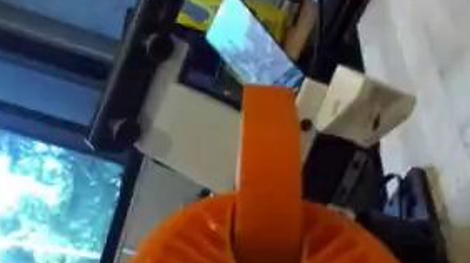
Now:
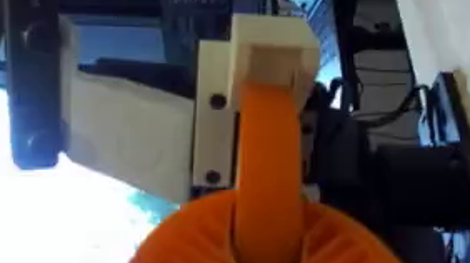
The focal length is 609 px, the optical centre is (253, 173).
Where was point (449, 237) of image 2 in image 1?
out of view
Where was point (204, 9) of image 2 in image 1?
hidden
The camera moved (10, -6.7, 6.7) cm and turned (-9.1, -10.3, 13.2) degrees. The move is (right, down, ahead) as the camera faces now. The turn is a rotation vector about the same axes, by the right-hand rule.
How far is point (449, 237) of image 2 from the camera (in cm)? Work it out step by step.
Match in image 1: out of view, so can't triangulate
Depth ≈ 46.8 cm
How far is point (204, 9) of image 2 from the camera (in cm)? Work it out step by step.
Match in image 1: hidden, so can't triangulate
Depth ≈ 209.3 cm
